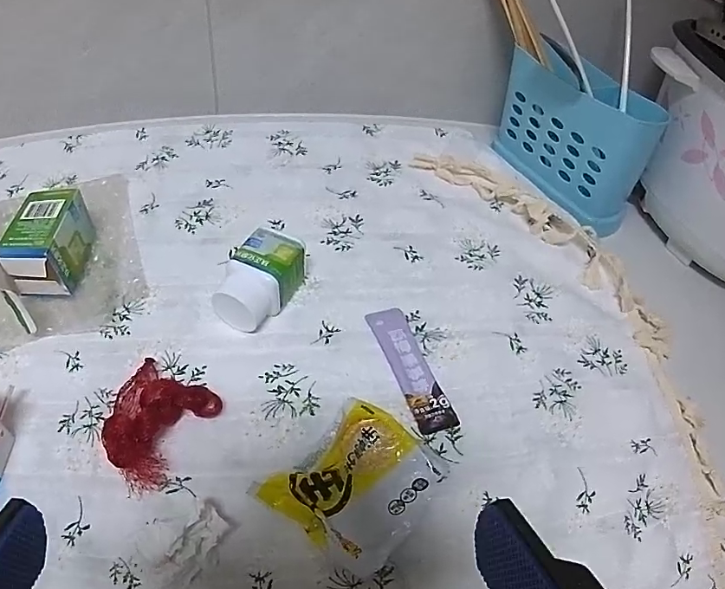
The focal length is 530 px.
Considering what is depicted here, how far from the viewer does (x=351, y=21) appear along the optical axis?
49.4 cm

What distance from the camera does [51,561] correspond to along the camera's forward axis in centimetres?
23.6

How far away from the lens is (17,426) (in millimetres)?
289

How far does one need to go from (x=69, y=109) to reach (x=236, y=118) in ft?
0.627

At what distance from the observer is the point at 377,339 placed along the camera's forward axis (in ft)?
1.221

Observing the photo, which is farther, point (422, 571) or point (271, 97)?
point (271, 97)

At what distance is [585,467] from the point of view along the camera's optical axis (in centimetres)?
32.4

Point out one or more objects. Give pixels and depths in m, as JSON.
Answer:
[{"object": "floral white tablecloth", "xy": [513, 350], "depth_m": 0.381}]

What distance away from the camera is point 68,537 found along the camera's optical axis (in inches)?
9.75

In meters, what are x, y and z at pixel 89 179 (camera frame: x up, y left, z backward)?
(0.119, 0.259, -0.463)

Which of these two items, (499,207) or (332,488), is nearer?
(332,488)

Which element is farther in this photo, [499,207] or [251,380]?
[499,207]

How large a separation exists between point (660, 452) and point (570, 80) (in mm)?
318

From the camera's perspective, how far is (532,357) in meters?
0.380

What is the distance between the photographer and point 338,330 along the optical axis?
37.3 cm

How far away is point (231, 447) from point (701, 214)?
468mm

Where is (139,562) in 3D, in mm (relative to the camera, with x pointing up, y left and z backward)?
(-147, 120, -248)

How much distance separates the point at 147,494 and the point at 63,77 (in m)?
0.454
